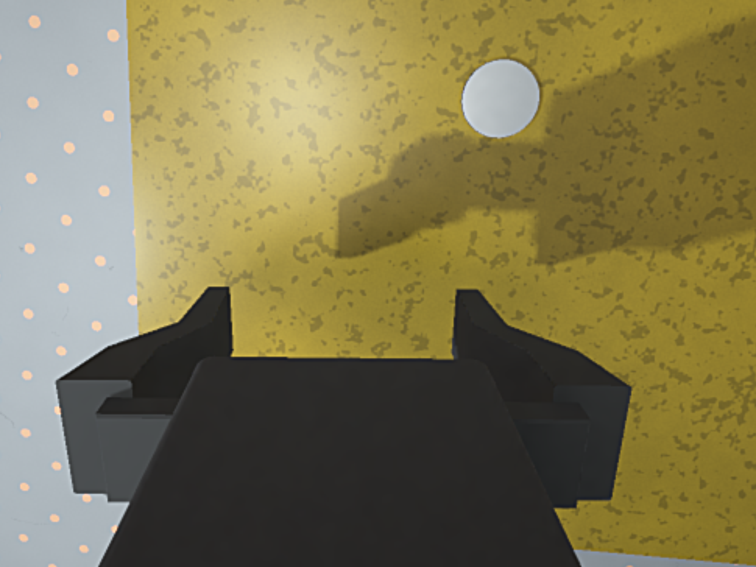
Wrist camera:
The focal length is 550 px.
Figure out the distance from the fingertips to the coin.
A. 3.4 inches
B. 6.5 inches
A
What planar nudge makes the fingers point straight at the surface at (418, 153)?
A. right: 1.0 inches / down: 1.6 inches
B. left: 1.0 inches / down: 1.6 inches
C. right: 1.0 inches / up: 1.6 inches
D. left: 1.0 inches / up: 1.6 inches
C
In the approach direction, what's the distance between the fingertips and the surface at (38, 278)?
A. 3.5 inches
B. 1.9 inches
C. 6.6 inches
B
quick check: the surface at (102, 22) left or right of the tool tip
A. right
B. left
B
